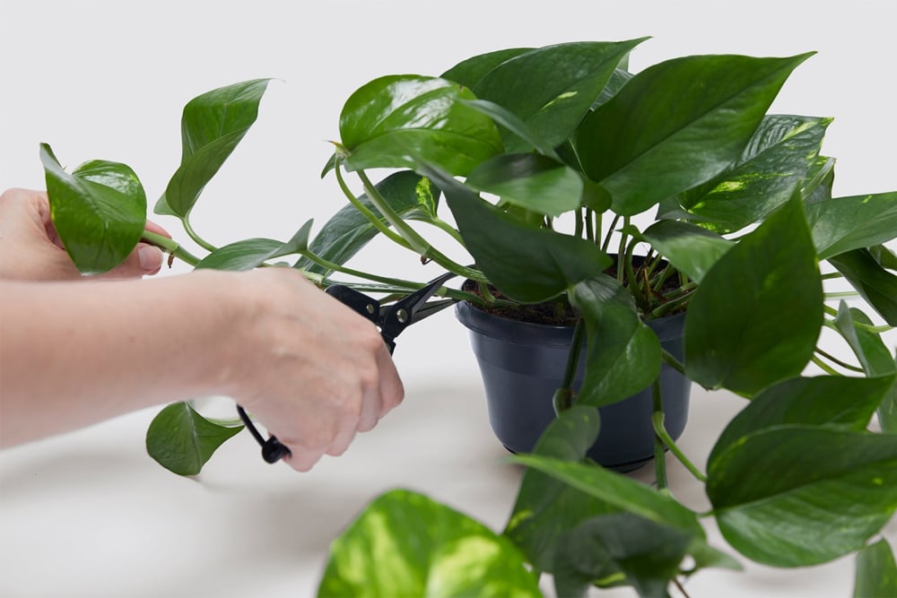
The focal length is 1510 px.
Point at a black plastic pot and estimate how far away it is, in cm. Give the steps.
Pixel: (541, 374)
Endpoints: (476, 358), (684, 424)
Size in the image = √((684 - 476)² + (424 - 358)²) = 218 px
Real size ≈ 12.5 cm
Distance from the camera = focal length × real size / size in the image = 1510 × 12.5 / 218 = 86.6 cm
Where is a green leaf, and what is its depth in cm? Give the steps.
Pixel: (678, 125)
Endpoints: (588, 176), (809, 54)
Size in the image = √((809 - 588)² + (176 - 54)²) = 252 px
Real size ≈ 12.5 cm
Distance from the camera = focal length × real size / size in the image = 1510 × 12.5 / 252 = 74.9 cm
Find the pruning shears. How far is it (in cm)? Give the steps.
Pixel: (384, 324)
Endpoints: (256, 438), (454, 273)
Size in the image = √((454 - 256)² + (438 - 273)²) = 258 px
Real size ≈ 14.5 cm
Distance from the camera = focal length × real size / size in the image = 1510 × 14.5 / 258 = 84.9 cm
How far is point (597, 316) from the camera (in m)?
0.732
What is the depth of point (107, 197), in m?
0.861
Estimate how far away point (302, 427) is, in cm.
76.5
